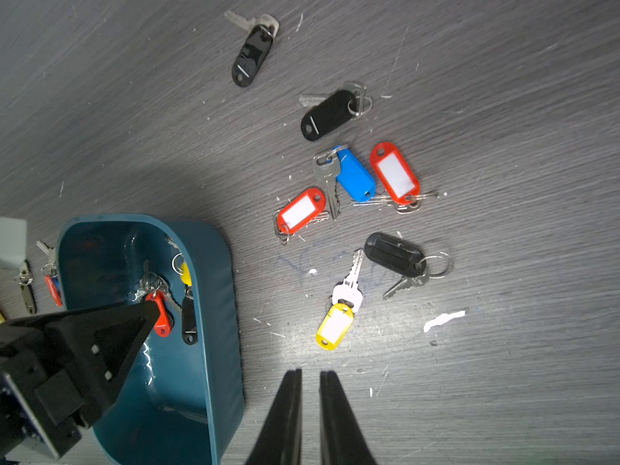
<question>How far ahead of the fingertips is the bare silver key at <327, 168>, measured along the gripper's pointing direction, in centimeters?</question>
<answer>approximately 15.4 cm</answer>
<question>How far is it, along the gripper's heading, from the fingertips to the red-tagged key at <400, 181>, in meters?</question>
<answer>approximately 0.132 m</answer>
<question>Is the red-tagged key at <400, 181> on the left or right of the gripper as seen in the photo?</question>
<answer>right</answer>
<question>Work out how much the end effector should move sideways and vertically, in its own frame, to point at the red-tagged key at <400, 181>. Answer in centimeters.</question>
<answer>6.1 cm to the right and 3.3 cm up</answer>
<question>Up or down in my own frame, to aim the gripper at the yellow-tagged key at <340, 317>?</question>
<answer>down</answer>
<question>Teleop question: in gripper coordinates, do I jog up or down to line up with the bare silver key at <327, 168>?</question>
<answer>up</answer>
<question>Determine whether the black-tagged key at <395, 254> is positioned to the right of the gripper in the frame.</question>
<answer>yes</answer>
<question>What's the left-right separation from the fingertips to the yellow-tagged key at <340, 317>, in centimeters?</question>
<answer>1.9 cm to the right</answer>
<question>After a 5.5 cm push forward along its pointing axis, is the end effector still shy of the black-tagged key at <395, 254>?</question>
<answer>yes</answer>
